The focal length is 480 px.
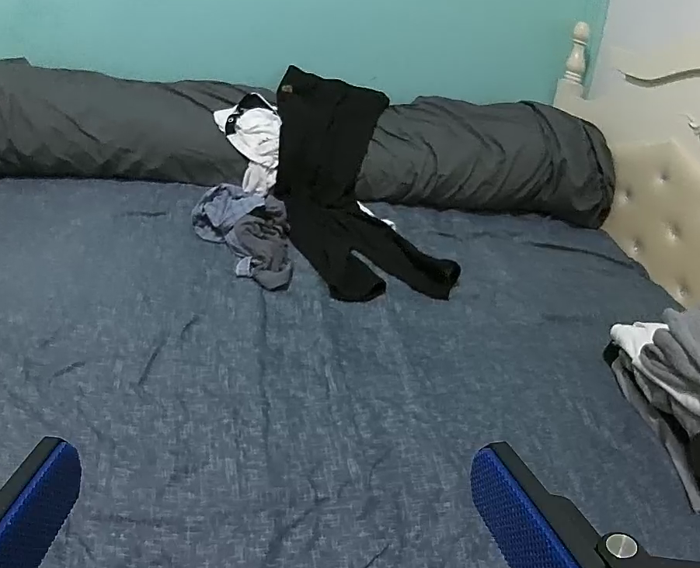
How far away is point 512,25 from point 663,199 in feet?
1.612

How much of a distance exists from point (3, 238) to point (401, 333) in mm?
709

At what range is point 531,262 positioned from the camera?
0.936m

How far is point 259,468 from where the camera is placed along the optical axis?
1.578 ft

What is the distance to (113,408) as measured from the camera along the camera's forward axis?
1.597 ft

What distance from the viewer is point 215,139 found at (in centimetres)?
82.9

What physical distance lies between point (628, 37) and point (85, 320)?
1092 mm

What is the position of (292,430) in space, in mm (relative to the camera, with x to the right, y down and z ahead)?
(-64, 171, 535)

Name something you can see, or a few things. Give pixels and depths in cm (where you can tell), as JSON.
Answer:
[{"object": "white garment", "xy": [258, 140]}, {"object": "long grey rolled duvet", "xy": [87, 143], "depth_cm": 79.0}, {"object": "bed", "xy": [134, 392], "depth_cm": 51.7}]

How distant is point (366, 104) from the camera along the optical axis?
804 millimetres

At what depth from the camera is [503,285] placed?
0.842 meters

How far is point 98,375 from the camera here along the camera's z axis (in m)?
0.520

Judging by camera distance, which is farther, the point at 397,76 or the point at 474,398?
the point at 397,76

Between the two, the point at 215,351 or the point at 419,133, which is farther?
the point at 419,133

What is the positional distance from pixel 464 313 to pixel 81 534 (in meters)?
0.623

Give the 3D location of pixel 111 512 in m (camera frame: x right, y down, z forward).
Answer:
(-0.227, 0.226, 0.385)

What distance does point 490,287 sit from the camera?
0.830 meters

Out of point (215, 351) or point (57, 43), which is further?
point (57, 43)
